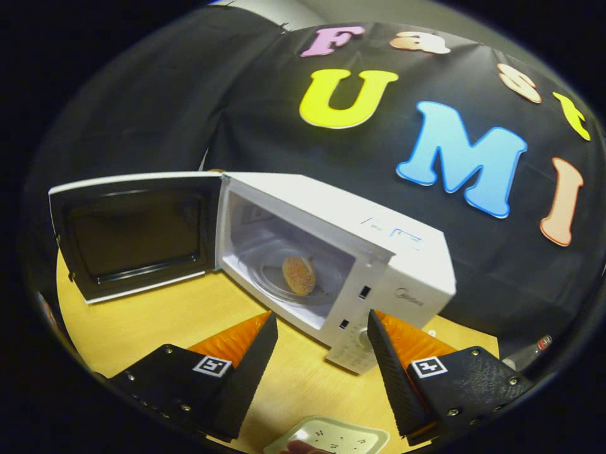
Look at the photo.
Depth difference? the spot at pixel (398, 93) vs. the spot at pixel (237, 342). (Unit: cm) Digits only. 32.0
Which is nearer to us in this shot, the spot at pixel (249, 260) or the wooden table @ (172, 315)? wooden table @ (172, 315)
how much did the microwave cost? i can't tell its price from the photo.
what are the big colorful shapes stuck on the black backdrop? letters
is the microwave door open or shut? wide open
